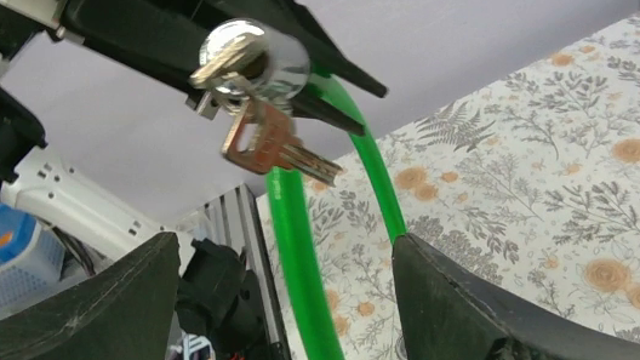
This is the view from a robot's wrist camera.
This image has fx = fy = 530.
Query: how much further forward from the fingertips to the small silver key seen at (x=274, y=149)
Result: 0.9 inches
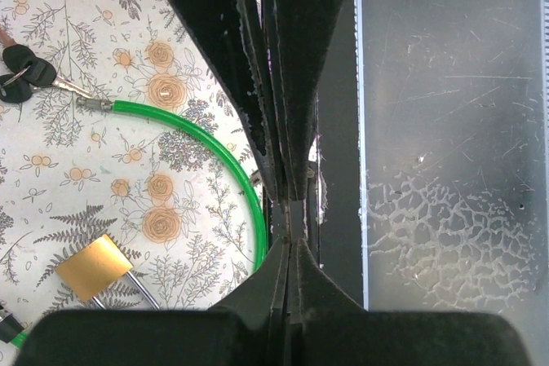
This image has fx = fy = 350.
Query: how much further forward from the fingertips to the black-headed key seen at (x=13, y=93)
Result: 8.3 inches
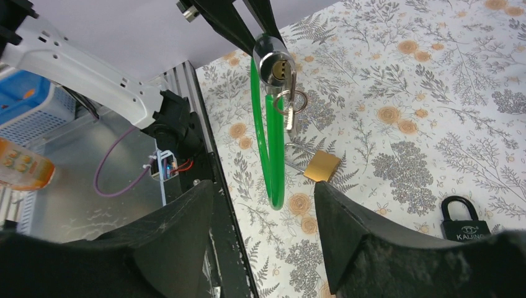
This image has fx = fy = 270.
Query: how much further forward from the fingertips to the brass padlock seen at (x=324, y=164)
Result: 8.1 inches
